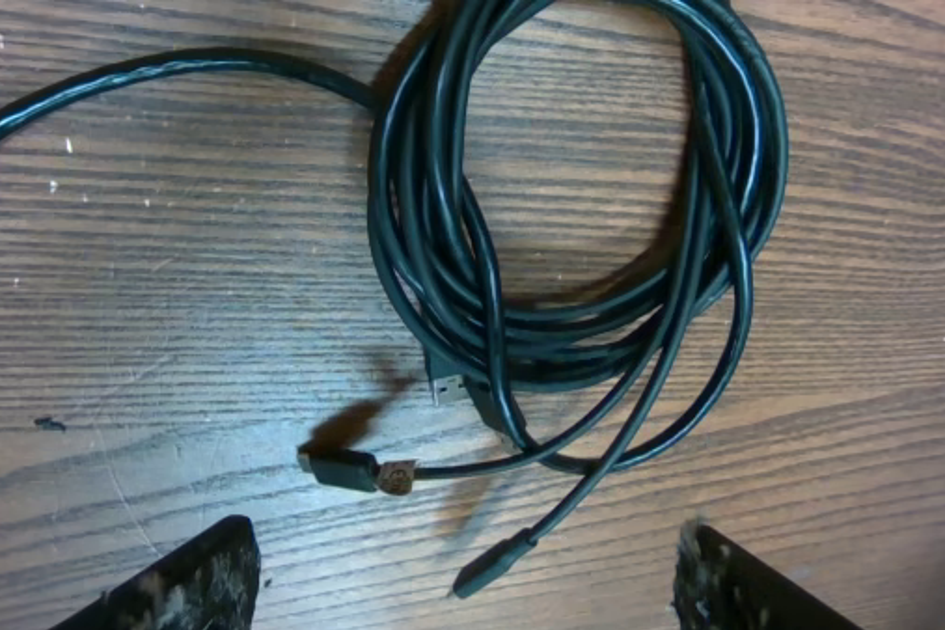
Distance from the claw tips to the small black plug located at (491,565) is estimated at 10 cm.
